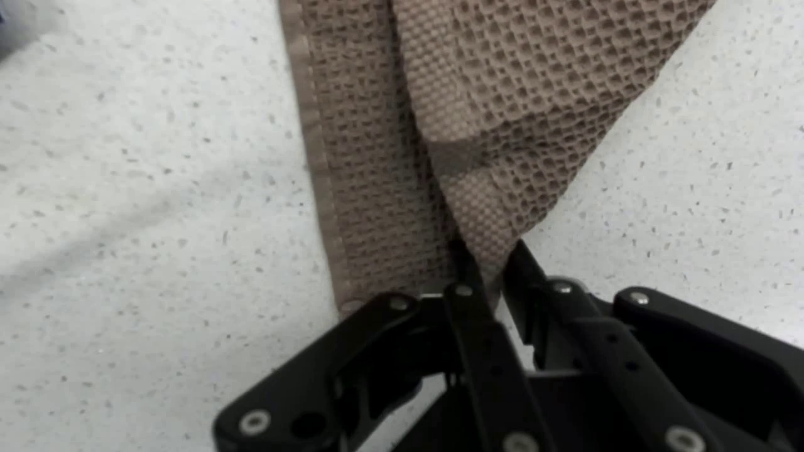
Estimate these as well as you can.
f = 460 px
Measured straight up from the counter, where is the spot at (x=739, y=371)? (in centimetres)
The spot at (x=739, y=371) is 8.4 centimeters above the counter.
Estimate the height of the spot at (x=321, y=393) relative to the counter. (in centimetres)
The spot at (x=321, y=393) is 8.4 centimeters above the counter.
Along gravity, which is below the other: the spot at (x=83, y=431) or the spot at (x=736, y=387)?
The one that's lower is the spot at (x=83, y=431).
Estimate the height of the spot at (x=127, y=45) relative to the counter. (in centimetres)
Relative to the counter, the height of the spot at (x=127, y=45) is 0.0 centimeters.
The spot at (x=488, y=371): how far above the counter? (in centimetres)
The spot at (x=488, y=371) is 8.9 centimeters above the counter.
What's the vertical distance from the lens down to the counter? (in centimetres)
The camera is 15.7 centimeters above the counter.
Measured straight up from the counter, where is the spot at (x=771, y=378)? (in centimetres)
Relative to the counter, the height of the spot at (x=771, y=378) is 9.0 centimeters.
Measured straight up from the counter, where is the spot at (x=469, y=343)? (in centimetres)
Relative to the counter, the height of the spot at (x=469, y=343) is 7.8 centimeters.
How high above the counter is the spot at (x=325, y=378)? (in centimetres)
The spot at (x=325, y=378) is 8.0 centimeters above the counter.
